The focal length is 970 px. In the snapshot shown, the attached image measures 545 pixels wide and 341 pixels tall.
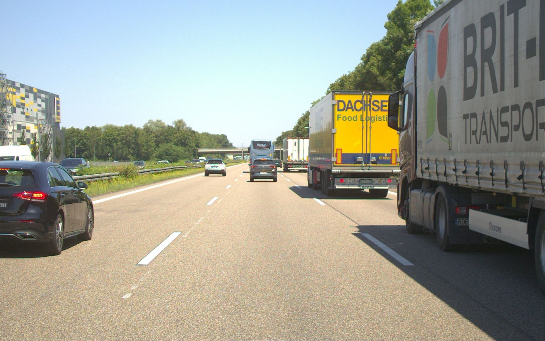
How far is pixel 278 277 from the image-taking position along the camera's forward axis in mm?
12418

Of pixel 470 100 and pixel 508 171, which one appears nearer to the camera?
pixel 508 171

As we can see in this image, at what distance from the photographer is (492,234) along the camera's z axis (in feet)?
45.9

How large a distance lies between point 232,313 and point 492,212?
566 centimetres

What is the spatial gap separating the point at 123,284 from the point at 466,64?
19.9 feet

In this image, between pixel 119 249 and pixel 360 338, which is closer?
pixel 360 338

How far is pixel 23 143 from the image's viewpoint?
6581 cm

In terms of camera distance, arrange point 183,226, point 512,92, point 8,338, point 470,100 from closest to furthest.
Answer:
point 8,338 < point 512,92 < point 470,100 < point 183,226

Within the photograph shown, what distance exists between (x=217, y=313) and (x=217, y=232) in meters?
9.91

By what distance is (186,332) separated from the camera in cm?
847

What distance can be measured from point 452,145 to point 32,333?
8.61 m

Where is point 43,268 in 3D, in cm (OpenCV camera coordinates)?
(-312, 138, 1336)

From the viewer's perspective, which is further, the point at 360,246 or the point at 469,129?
the point at 360,246

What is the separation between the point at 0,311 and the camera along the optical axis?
9690 millimetres

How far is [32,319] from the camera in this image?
9.06 m

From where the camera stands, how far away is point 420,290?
11.2m

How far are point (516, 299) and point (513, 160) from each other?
1919 millimetres

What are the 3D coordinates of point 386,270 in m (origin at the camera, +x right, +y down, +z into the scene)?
(1.58, 1.40, 13.31)

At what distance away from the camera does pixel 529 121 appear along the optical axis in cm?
1091

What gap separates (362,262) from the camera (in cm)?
1429

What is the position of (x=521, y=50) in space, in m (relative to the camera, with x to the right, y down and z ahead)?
(2.93, -1.35, 11.36)

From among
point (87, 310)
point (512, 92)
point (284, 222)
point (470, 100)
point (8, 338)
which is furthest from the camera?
point (284, 222)

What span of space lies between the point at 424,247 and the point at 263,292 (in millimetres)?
6267
